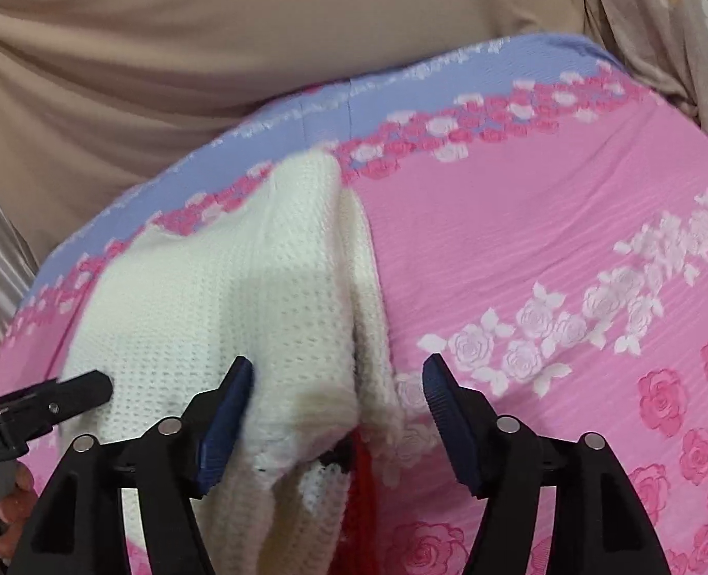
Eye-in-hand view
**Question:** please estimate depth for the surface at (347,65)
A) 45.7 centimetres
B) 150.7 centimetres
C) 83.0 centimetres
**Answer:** A) 45.7 centimetres

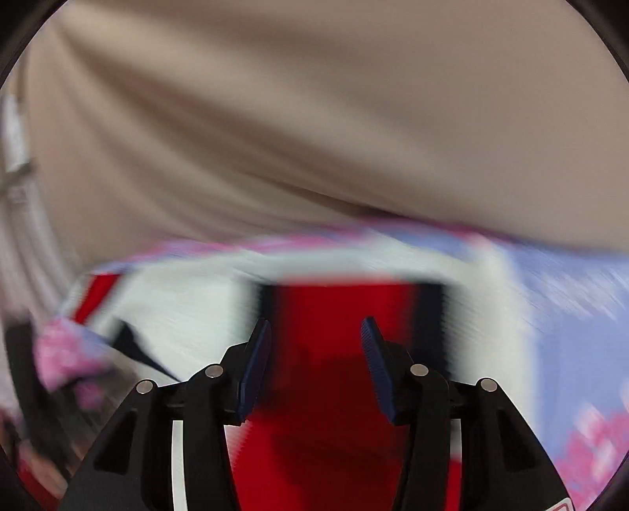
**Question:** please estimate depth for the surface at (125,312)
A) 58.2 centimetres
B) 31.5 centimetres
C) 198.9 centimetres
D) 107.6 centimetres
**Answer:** B) 31.5 centimetres

